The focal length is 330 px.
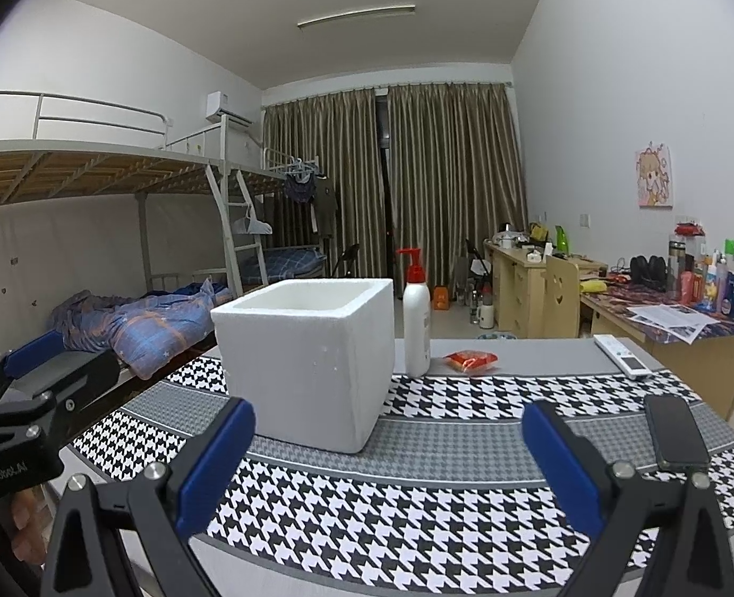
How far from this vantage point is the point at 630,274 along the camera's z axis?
1080 millimetres

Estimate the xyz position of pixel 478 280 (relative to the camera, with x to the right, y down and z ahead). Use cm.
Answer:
(112.9, -18.8, 318.4)

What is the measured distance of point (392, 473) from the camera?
0.30m

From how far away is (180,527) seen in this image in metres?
0.05

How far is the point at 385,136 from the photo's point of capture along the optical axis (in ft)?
12.53

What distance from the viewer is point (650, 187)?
3.477 ft

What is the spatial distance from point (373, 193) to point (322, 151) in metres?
0.89

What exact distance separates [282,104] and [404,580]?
484.1cm

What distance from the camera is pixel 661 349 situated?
1.701 ft

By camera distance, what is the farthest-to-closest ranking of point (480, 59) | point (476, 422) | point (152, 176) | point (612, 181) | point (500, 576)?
point (480, 59) → point (152, 176) → point (612, 181) → point (476, 422) → point (500, 576)

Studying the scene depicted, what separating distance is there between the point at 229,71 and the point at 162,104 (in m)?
1.34

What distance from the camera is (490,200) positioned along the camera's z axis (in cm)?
359.9

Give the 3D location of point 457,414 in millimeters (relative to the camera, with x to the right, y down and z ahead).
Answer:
(115, 149, 389)

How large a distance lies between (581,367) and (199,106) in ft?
12.78

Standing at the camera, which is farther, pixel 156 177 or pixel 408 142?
pixel 408 142

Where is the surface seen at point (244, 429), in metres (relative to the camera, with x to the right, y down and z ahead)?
(-0.043, 0.045, 0.101)

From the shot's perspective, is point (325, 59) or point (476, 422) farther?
point (325, 59)

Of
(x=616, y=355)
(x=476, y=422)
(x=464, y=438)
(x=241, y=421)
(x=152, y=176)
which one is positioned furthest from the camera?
(x=152, y=176)

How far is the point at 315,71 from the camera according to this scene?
354.3 centimetres

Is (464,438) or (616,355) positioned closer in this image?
(464,438)

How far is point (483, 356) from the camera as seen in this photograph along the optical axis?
49.3 centimetres

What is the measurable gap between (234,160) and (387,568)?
4.19 metres

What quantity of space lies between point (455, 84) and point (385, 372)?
4.18 meters
